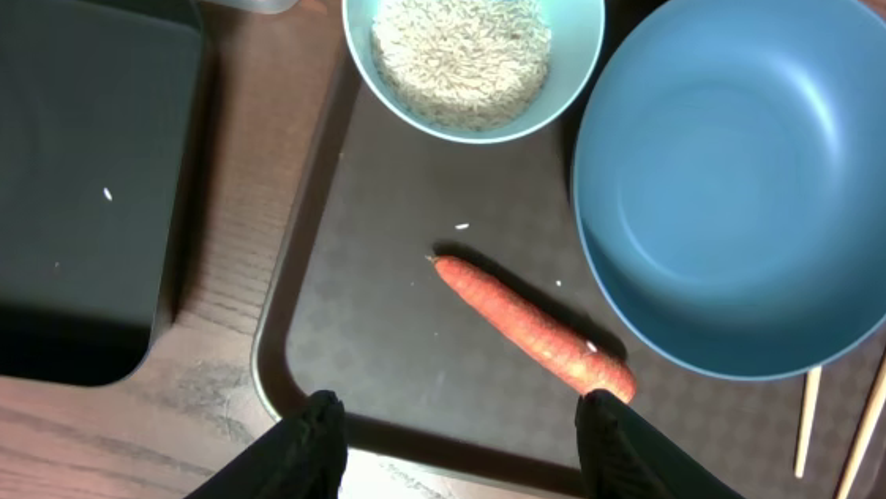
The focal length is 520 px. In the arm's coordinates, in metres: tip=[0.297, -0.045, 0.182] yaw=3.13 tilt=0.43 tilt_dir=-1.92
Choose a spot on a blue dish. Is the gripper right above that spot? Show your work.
Blue dish: pixel (760, 163)
Going straight down, the gripper lands at: (405, 279)
Gap right in the image ~ 0.206 m
Gap up in the image ~ 0.066 m
Image right, in the arm's axes = (cos(yaw), sin(yaw)) = (cos(3.13), sin(3.13)) = (-1.000, 0.012)
Image up, in the arm's axes = (-sin(yaw), cos(yaw)) = (-0.012, -1.000)
Move = gap right * image right + gap up * image up = 0.206 * (-1.000, 0.012) + 0.066 * (-0.012, -1.000) = (-0.207, -0.064) m
Target = tip + move = (0.297, -0.045) + (-0.207, -0.064) = (0.090, -0.109) m
Distance to move = sqrt((-0.207)**2 + (-0.064)**2) = 0.217 m
Lined up (within 0.02 m)? 0.217 >= 0.02, so no
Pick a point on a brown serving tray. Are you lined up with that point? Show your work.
Brown serving tray: pixel (370, 335)
Going straight down, the gripper lands at: (405, 279)
Gap right in the image ~ -0.019 m
Gap up in the image ~ -0.031 m
Image right, in the arm's axes = (cos(yaw), sin(yaw)) = (cos(3.13), sin(3.13)) = (-1.000, 0.012)
Image up, in the arm's axes = (-sin(yaw), cos(yaw)) = (-0.012, -1.000)
Move = gap right * image right + gap up * image up = -0.019 * (-1.000, 0.012) + (-0.031) * (-0.012, -1.000) = (0.019, 0.031) m
Target = tip + move = (0.297, -0.045) + (0.019, 0.031) = (0.316, -0.014) m
Distance to move = sqrt(0.019**2 + 0.031**2) = 0.036 m
Lined up (within 0.02 m)? 0.036 >= 0.02, so no
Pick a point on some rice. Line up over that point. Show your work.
Rice: pixel (461, 35)
Going straight down, the gripper lands at: (405, 279)
Gap right in the image ~ 0.028 m
Gap up in the image ~ 0.126 m
Image right, in the arm's axes = (cos(yaw), sin(yaw)) = (cos(3.13), sin(3.13)) = (-1.000, 0.012)
Image up, in the arm's axes = (-sin(yaw), cos(yaw)) = (-0.012, -1.000)
Move = gap right * image right + gap up * image up = 0.028 * (-1.000, 0.012) + 0.126 * (-0.012, -1.000) = (-0.030, -0.126) m
Target = tip + move = (0.297, -0.045) + (-0.030, -0.126) = (0.267, -0.171) m
Distance to move = sqrt((-0.030)**2 + (-0.126)**2) = 0.130 m
Already lined up (within 0.02 m)? 0.130 >= 0.02, so no
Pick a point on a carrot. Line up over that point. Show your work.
Carrot: pixel (545, 338)
Going straight down, the gripper lands at: (405, 279)
Gap right in the image ~ 0.072 m
Gap up in the image ~ -0.029 m
Image right, in the arm's axes = (cos(yaw), sin(yaw)) = (cos(3.13), sin(3.13)) = (-1.000, 0.012)
Image up, in the arm's axes = (-sin(yaw), cos(yaw)) = (-0.012, -1.000)
Move = gap right * image right + gap up * image up = 0.072 * (-1.000, 0.012) + (-0.029) * (-0.012, -1.000) = (-0.072, 0.030) m
Target = tip + move = (0.297, -0.045) + (-0.072, 0.030) = (0.225, -0.015) m
Distance to move = sqrt((-0.072)**2 + 0.030**2) = 0.078 m
Already lined up (within 0.02 m)? 0.078 >= 0.02, so no
